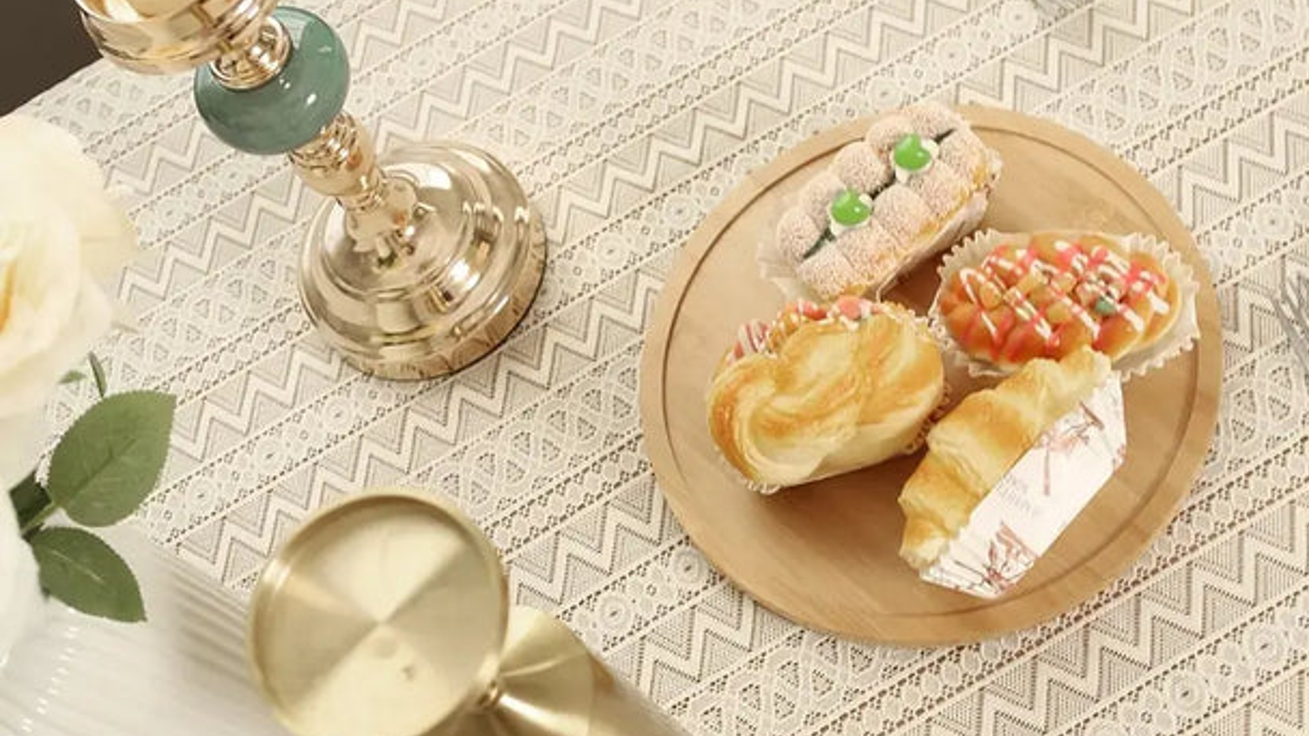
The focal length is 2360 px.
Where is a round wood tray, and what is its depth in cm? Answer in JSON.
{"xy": [862, 508], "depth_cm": 102.4}
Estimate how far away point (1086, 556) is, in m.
0.998
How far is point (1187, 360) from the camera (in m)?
1.037
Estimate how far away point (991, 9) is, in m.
1.151
